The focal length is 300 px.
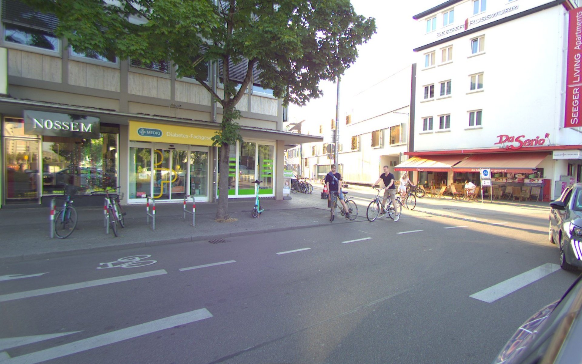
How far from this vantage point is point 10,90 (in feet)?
31.8

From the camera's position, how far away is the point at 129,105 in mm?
11693

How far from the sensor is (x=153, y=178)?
1234 centimetres

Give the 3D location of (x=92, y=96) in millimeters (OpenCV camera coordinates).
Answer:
(-7104, -2863, 10963)

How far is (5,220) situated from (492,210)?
57.2ft

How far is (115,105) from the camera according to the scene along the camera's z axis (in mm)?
11395

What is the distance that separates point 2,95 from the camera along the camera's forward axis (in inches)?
322

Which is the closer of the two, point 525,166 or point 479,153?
point 525,166

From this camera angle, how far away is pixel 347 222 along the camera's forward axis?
9.81 m

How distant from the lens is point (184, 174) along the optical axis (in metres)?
13.4

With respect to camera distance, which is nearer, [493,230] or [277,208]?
[493,230]

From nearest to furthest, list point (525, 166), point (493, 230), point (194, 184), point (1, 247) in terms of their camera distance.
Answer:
point (1, 247) < point (493, 230) < point (194, 184) < point (525, 166)

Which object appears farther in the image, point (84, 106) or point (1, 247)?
point (84, 106)

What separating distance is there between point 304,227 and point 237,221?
2.04 m

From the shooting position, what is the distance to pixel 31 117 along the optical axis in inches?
345

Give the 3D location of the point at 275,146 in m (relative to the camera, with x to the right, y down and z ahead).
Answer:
(-0.59, -1.59, 15.60)

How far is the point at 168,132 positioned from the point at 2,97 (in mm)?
4405

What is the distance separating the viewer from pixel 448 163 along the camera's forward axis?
74.7 ft

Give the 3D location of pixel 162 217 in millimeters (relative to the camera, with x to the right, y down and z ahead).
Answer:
(-3866, 1171, 9357)

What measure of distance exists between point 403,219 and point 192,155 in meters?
9.06

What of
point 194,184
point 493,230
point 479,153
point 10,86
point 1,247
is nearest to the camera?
point 1,247

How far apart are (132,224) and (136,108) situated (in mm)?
5621

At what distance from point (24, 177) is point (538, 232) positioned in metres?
19.1
